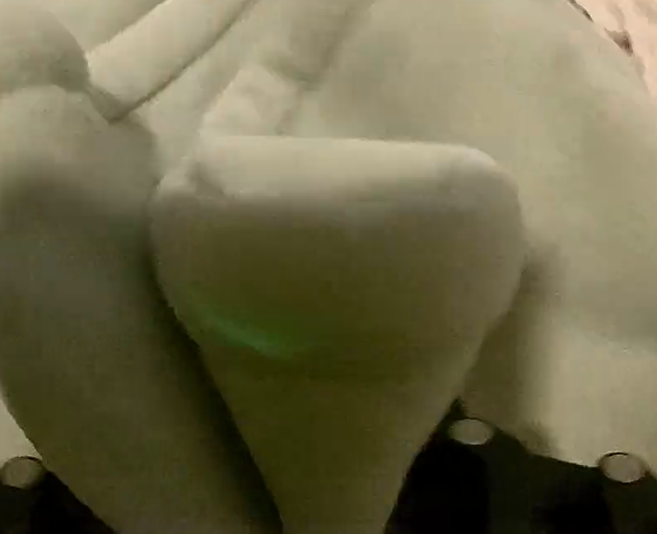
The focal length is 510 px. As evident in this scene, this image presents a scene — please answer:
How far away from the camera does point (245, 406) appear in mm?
76

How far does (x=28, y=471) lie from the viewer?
2.71 inches

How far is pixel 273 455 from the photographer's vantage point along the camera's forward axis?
76 mm

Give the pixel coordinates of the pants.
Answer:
(343, 273)

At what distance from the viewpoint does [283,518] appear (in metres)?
0.08
